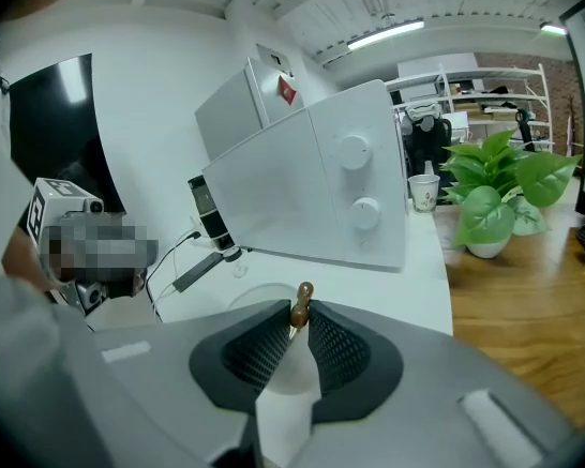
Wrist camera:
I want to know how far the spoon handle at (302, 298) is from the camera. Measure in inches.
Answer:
roughly 4.3 inches
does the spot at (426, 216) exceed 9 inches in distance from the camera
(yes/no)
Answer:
yes
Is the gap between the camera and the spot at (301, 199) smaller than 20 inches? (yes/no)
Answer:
yes
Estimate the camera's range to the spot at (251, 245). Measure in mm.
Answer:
roughly 440 millimeters
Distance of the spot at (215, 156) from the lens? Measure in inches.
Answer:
roughly 36.9 inches
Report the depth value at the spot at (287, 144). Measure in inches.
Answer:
roughly 8.5 inches
